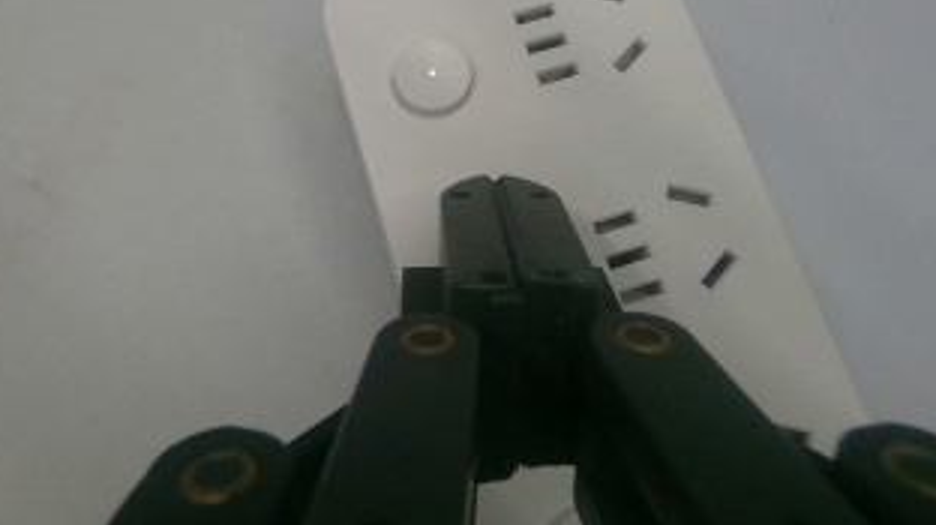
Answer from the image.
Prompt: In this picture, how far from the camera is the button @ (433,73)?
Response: 12 cm.

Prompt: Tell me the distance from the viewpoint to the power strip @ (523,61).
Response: 12 cm.

